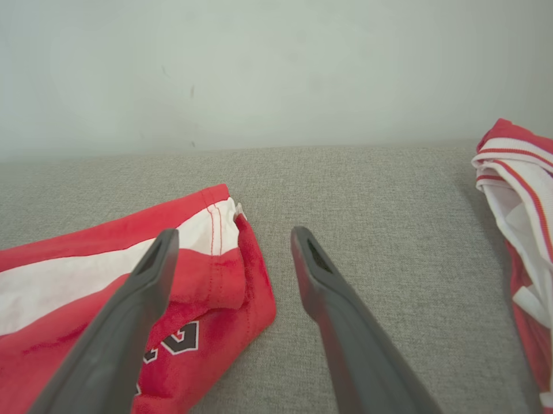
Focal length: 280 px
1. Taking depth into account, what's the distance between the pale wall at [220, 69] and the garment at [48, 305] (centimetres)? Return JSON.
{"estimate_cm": 35.3}
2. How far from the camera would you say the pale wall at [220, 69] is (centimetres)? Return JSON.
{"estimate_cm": 39.1}
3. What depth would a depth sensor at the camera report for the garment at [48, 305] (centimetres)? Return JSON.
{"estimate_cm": 14.6}
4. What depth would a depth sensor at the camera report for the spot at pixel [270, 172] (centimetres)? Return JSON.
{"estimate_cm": 26.6}
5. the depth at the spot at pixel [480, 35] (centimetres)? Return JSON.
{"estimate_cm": 34.6}
